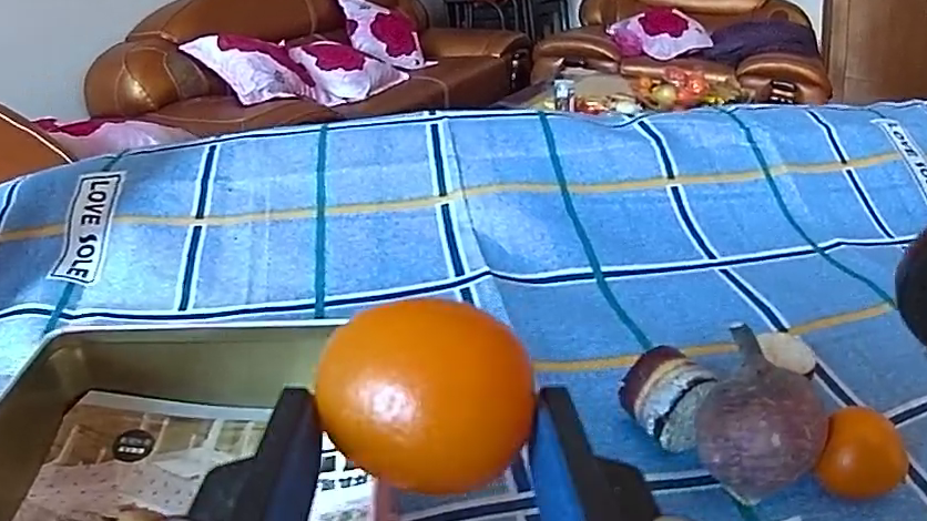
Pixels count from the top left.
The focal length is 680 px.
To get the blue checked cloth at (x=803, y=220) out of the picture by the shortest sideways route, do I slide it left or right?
right
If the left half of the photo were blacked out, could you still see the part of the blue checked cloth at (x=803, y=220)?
yes
